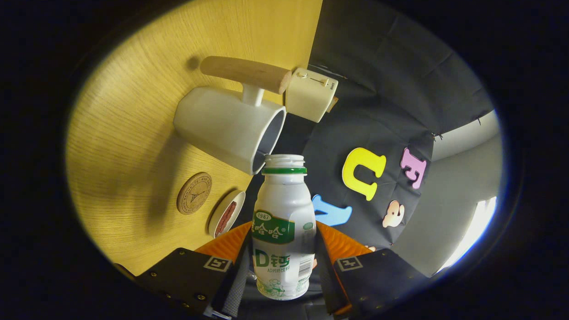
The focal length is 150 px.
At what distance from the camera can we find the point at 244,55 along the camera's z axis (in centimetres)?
15.9

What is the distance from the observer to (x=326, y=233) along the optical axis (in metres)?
0.109

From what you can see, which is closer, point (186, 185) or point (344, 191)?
point (186, 185)

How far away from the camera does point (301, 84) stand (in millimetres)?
411

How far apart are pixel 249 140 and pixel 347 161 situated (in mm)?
769

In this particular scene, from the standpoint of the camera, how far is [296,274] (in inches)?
3.72

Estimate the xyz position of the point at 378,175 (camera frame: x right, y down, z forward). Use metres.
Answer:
(0.571, 0.105, 0.775)

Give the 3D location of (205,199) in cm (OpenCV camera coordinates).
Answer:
(-15.6, 8.8, 25.8)

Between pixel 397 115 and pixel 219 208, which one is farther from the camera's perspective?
pixel 397 115

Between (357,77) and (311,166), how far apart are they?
70.4 cm

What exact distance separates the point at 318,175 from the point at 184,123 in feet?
2.390

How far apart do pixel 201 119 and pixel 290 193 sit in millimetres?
102

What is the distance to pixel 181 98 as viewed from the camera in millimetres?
112

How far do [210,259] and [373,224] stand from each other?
102.0cm

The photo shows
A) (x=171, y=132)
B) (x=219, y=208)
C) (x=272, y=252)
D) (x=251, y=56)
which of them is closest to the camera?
(x=272, y=252)

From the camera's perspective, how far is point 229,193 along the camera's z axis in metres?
0.416

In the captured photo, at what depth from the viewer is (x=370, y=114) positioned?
2.571ft

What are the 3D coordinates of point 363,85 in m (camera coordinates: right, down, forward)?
(0.515, -0.562, 0.765)

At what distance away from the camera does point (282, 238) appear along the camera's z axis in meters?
0.095

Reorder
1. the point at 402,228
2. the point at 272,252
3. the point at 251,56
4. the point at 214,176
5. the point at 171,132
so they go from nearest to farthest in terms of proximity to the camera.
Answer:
the point at 272,252, the point at 171,132, the point at 251,56, the point at 214,176, the point at 402,228

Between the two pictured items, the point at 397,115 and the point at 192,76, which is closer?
the point at 192,76

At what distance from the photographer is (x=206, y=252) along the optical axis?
0.075m

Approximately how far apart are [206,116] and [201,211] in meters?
0.254
